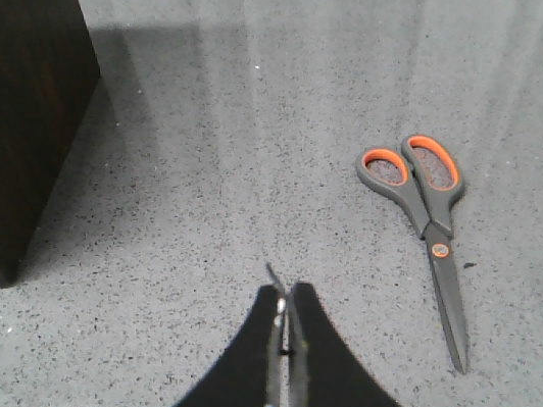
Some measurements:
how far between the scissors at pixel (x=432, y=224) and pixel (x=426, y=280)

Approximately 43 mm.

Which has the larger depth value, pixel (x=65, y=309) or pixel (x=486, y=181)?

Pixel (x=486, y=181).

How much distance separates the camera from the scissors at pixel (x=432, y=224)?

Approximately 346 mm.

